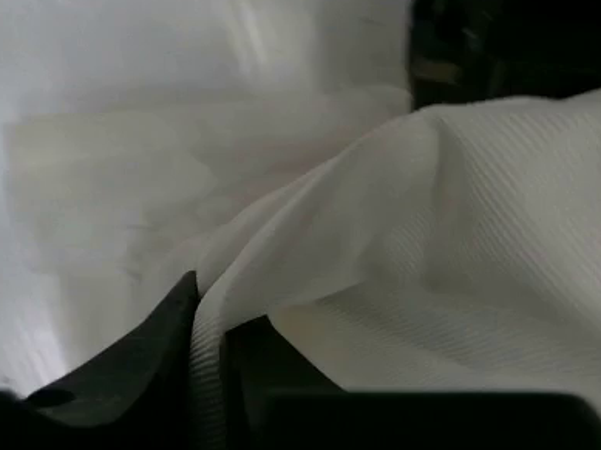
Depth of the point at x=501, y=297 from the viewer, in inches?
6.3 in
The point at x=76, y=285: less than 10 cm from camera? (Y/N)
N
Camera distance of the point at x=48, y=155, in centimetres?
22.6 cm
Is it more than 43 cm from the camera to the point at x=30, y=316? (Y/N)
N
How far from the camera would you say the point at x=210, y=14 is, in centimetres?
22.3 cm
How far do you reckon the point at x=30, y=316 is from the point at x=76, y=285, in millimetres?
24 mm
